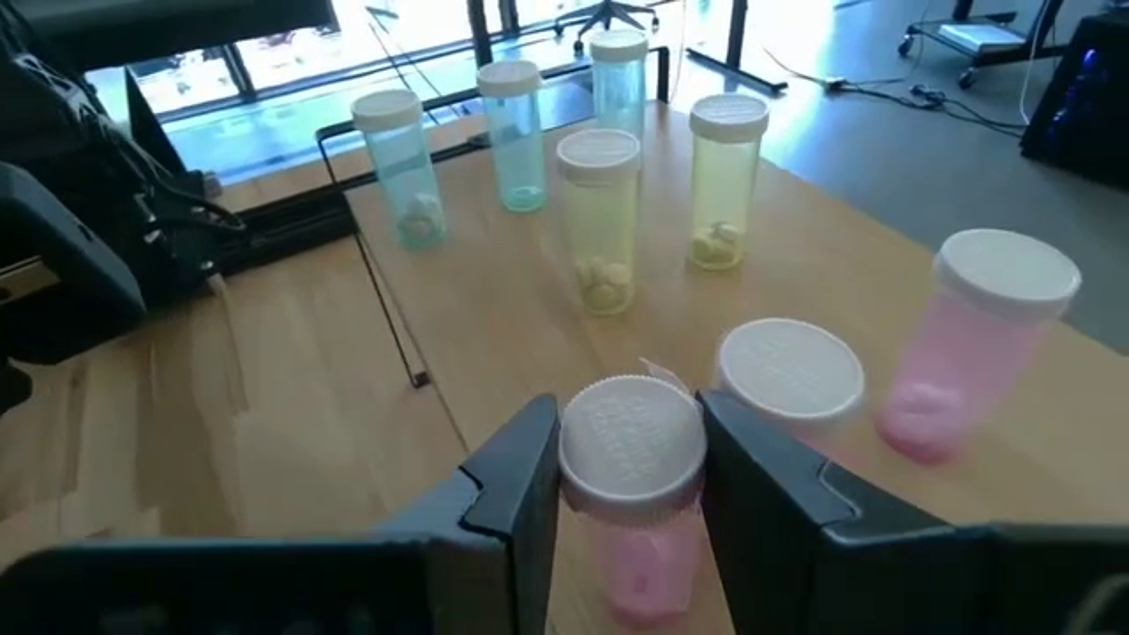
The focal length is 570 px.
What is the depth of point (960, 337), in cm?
13.3
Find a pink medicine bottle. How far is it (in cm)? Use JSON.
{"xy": [1006, 279], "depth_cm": 12.3}
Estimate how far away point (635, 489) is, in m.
0.091
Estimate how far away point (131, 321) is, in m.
0.178
